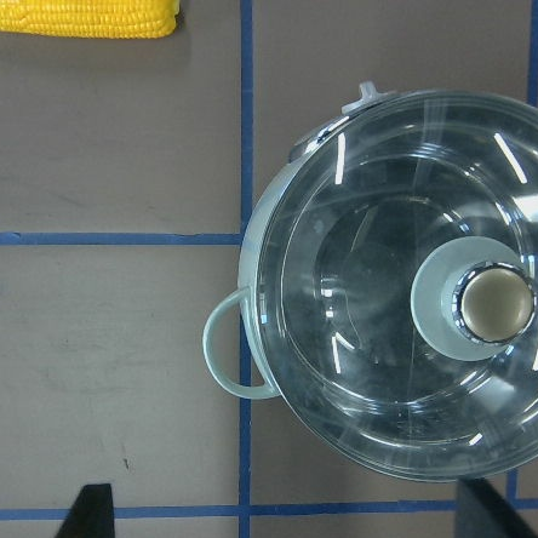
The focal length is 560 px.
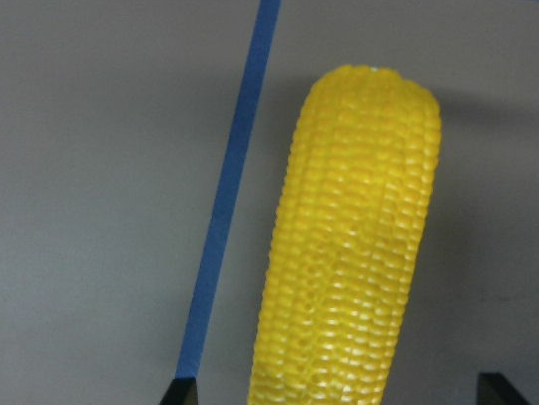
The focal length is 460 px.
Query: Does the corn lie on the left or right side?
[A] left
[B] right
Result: [B]
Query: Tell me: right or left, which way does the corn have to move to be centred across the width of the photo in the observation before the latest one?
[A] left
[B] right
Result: [B]
